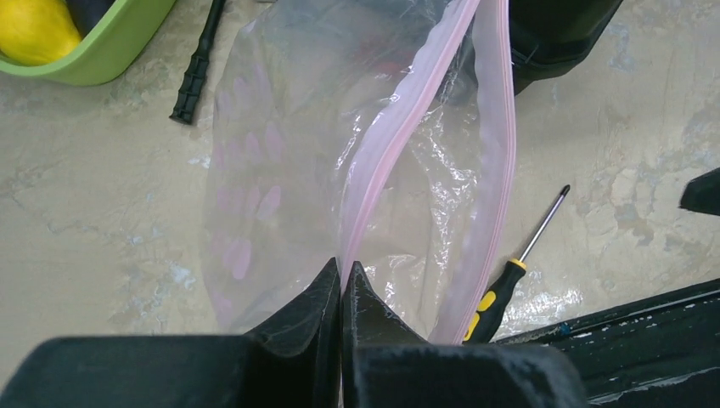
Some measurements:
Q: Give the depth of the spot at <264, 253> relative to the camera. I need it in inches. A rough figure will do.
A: Roughly 15in from the viewpoint.
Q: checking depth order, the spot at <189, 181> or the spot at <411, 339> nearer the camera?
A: I'd say the spot at <411, 339>.
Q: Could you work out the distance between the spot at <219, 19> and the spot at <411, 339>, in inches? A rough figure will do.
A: 17in or so.
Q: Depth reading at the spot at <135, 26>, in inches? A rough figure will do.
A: About 14in.
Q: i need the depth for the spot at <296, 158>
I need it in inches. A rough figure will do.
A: 15in.
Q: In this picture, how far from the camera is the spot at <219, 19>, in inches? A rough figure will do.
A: Approximately 16in.
